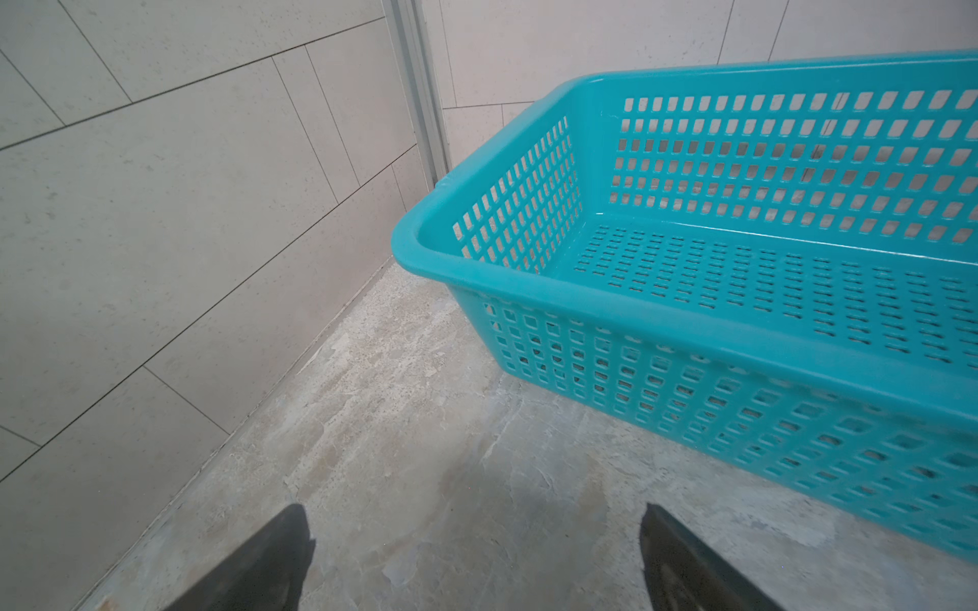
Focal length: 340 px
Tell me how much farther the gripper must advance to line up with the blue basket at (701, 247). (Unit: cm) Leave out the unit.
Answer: 20.6
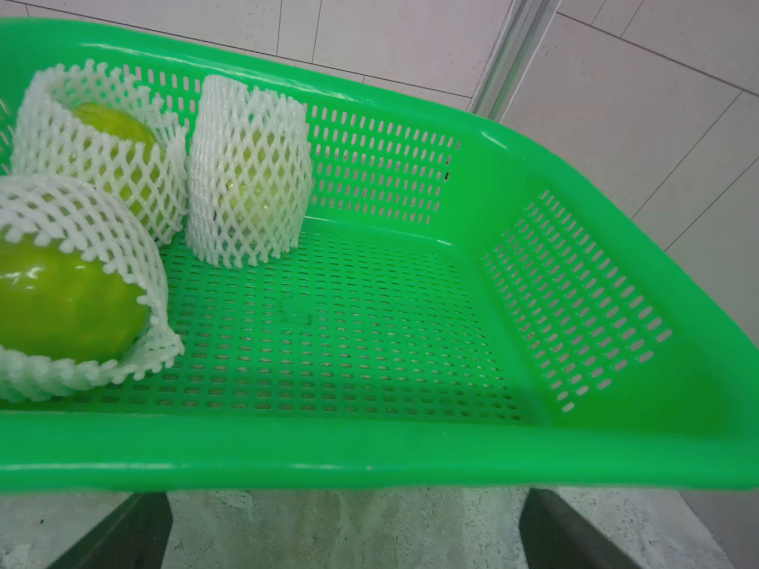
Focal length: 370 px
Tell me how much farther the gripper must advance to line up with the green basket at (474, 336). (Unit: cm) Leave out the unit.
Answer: 15.2
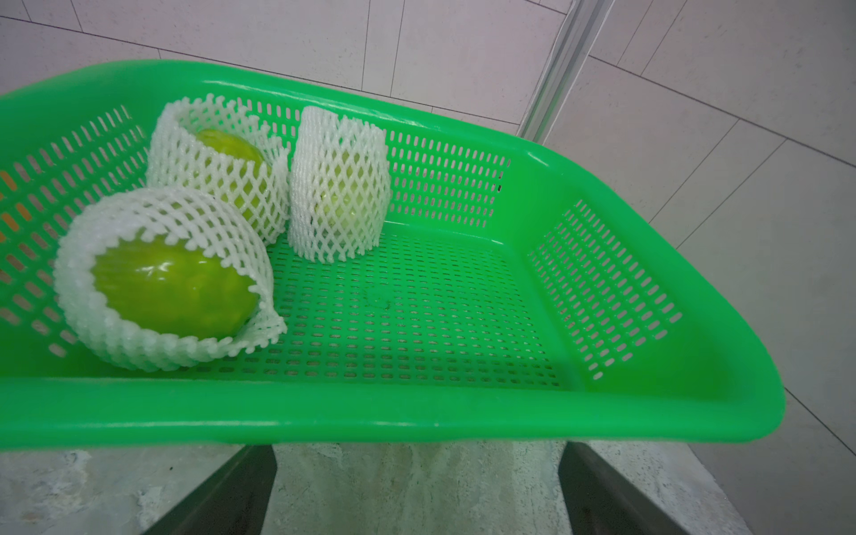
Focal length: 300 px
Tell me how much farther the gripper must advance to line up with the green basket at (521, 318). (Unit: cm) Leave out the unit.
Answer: 15.2
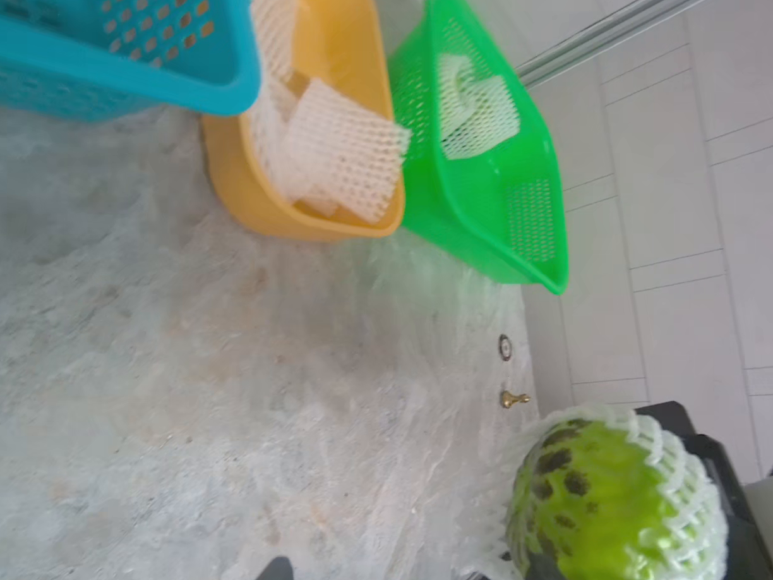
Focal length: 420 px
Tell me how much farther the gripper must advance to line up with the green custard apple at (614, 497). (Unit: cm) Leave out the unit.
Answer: 3.9
